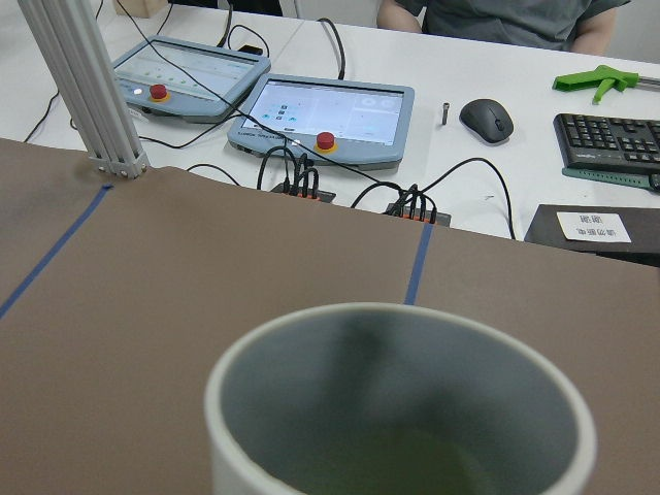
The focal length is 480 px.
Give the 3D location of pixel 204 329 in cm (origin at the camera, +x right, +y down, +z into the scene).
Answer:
(-12.5, 8.3, 47.2)

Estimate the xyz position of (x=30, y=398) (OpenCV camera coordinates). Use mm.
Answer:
(-270, 137, 426)

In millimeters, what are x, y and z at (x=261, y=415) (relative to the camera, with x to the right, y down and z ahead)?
(-19, 47, 133)

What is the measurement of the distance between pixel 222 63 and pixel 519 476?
0.978m

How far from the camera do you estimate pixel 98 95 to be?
1.725 feet

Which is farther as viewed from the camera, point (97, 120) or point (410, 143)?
point (410, 143)

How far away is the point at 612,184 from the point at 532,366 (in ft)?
2.492

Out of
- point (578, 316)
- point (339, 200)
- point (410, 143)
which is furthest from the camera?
point (410, 143)

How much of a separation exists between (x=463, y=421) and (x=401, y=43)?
1059mm

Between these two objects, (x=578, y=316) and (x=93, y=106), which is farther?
(x=93, y=106)

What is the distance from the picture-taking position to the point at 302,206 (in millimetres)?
583

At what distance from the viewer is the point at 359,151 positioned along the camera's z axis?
770mm

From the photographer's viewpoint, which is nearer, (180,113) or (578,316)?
(578,316)

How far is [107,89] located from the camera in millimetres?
524

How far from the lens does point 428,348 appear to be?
0.448ft

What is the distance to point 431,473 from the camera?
136 millimetres

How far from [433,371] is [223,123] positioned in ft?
2.632

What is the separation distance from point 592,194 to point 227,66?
70.4 cm

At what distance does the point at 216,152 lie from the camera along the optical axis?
2.678 feet

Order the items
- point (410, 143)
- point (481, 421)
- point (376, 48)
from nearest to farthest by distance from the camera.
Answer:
point (481, 421) → point (410, 143) → point (376, 48)

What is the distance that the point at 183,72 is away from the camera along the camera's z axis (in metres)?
0.934

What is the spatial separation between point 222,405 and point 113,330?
1.317 ft

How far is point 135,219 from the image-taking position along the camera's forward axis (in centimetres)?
57.1
